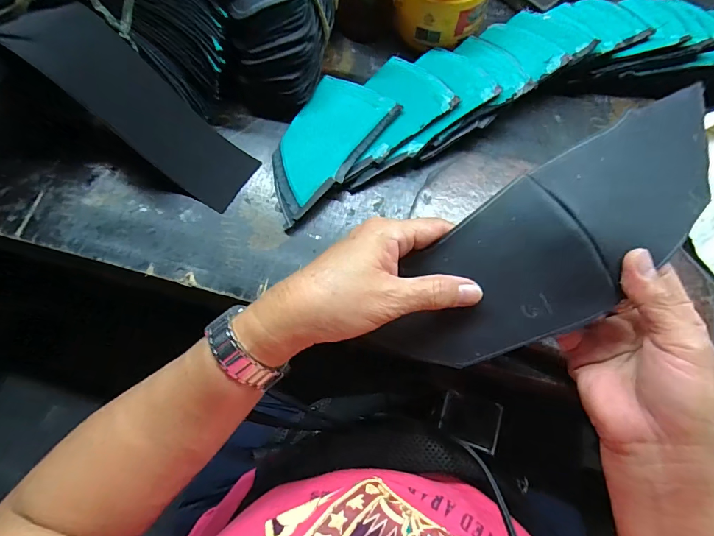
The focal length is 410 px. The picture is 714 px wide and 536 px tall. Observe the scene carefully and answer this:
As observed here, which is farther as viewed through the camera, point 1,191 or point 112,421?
point 1,191

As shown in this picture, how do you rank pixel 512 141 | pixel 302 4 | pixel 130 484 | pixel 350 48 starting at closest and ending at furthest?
pixel 130 484 < pixel 302 4 < pixel 512 141 < pixel 350 48

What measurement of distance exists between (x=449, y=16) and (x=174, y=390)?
0.407m

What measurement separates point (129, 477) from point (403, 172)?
1.074ft

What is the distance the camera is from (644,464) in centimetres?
22.7

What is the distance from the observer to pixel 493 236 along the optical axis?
0.843ft

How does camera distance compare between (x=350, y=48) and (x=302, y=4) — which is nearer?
(x=302, y=4)

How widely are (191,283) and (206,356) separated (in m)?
0.147

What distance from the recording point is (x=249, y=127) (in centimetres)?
42.1

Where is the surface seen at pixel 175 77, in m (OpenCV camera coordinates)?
(-0.168, -0.176, 0.381)

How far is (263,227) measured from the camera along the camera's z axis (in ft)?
1.262

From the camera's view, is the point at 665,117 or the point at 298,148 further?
the point at 298,148

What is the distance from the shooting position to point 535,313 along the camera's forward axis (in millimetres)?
252

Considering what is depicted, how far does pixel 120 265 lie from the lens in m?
0.366

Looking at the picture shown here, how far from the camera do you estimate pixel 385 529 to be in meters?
0.238

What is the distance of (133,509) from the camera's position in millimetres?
251

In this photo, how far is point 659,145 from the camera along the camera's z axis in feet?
0.907

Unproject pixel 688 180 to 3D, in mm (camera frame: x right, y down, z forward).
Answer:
(221, -58, 274)

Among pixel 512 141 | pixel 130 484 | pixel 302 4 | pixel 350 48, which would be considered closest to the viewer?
pixel 130 484

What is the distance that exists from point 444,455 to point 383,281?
193mm

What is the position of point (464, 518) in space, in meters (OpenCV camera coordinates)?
(0.071, 0.165, 0.271)

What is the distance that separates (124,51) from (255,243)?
198 mm

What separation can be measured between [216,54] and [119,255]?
0.661ft
